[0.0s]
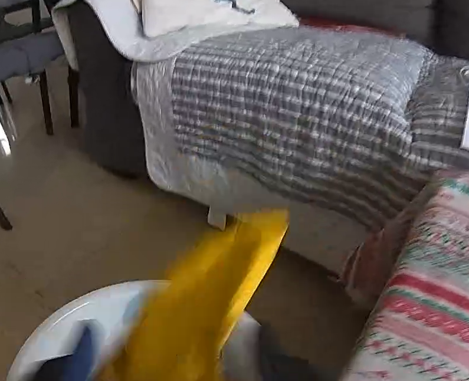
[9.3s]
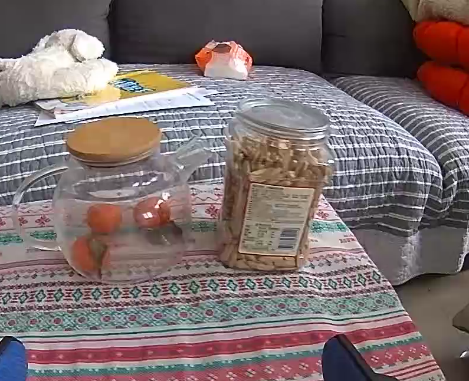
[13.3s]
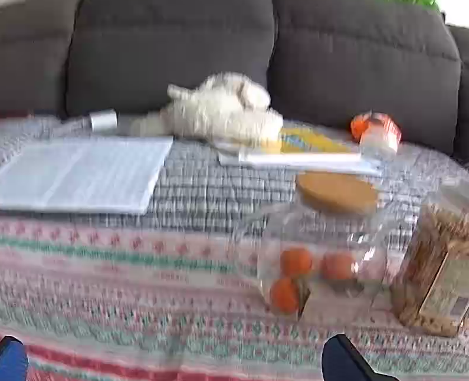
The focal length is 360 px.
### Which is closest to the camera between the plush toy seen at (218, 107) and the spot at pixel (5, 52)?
plush toy seen at (218, 107)

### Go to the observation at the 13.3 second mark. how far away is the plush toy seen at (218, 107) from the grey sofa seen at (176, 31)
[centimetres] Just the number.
40.1

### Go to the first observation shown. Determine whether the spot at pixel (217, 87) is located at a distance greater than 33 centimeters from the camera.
Yes.

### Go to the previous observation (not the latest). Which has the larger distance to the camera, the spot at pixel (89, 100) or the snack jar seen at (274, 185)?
spot at pixel (89, 100)

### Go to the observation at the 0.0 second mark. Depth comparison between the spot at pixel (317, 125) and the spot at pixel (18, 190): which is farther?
spot at pixel (18, 190)

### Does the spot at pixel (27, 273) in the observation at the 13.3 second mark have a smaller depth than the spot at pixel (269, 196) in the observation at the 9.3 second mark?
No.

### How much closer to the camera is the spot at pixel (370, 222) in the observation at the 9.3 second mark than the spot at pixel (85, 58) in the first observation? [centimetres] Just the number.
22.3

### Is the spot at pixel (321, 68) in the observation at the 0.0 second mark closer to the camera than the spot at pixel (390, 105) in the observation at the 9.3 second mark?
Yes.

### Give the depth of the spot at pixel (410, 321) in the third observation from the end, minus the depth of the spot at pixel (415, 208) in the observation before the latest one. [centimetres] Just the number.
-34.4

